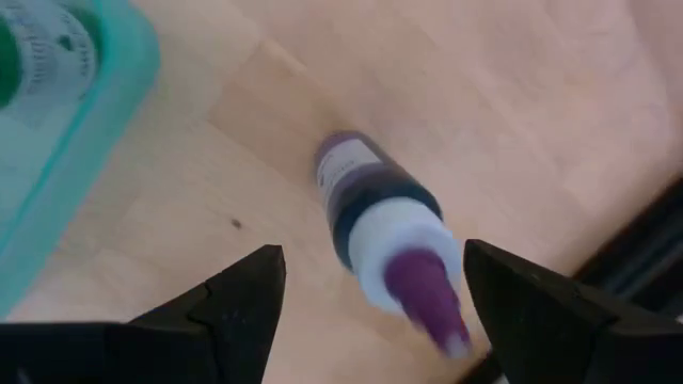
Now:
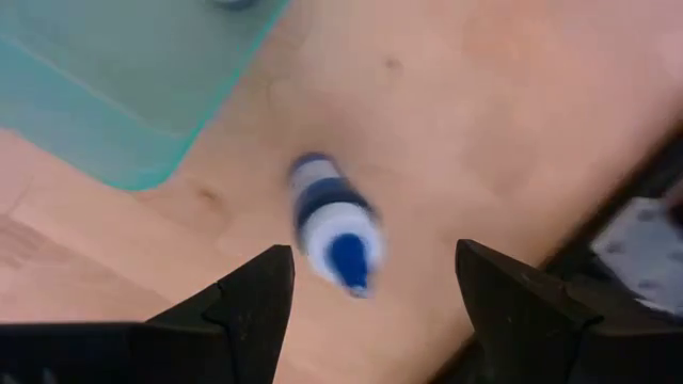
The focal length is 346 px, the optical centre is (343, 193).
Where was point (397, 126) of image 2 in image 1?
hidden
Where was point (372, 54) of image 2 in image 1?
[209, 219]
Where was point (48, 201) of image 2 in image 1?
out of view
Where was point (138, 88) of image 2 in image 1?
out of view
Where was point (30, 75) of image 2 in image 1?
out of view
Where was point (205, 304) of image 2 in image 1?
on the gripper
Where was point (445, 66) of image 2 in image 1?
[300, 223]
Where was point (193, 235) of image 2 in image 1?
out of view
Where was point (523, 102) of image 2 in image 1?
hidden
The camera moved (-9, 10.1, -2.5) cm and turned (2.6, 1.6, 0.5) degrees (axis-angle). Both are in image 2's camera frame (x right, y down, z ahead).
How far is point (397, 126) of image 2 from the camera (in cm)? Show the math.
Match in image 1: hidden, so can't triangulate
Depth ≈ 21.4 cm
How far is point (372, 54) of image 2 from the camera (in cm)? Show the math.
Match in image 1: (209, 219)
Lens distortion: small
Corrected for the turn = (209, 219) rotated by (-2.6, -1.6, -0.5) degrees = (197, 236)
Disparity in y = 236 - 54 = 182 px
Pixels from centre = 236 - 193 = 43 px
Depth = (focal length · move down - pixels from centre · move ahead) / disparity = (346 · 10.1 - 43 · (-2.5)) / 182 = (3494.6 - (-107.5)) / 182 = 3602.1 / 182 = 19.8 cm
